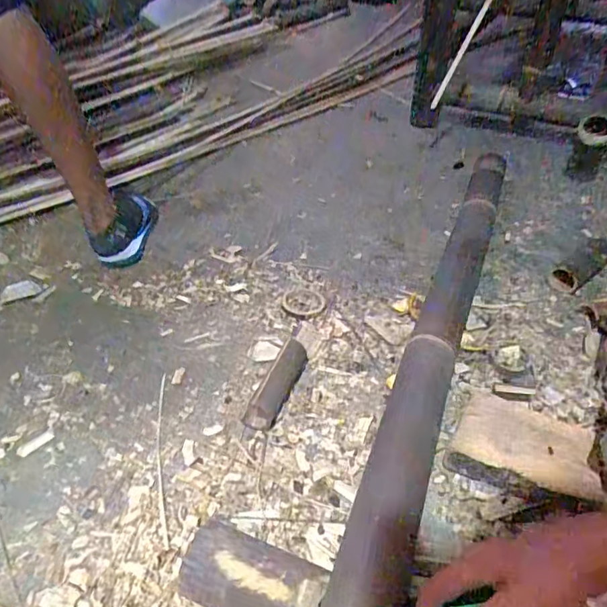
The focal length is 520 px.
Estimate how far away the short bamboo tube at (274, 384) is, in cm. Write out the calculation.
Edge pixels: (299, 341), (251, 429)
Actual size ≈ 14.5 cm
Apparent size = √((299 - 251)² + (429 - 341)²) = 100 px
Distance from the camera = focal length · actual size / apparent size = 520 · 14.5 / 100 = 75.4 cm
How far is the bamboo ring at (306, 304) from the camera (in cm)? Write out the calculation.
Edge pixels: (280, 303), (326, 303)
Actual size ≈ 8.2 cm
Apparent size = 326 - 280 = 46 px
Distance from the camera = focal length · actual size / apparent size = 520 · 8.2 / 46 = 92.7 cm
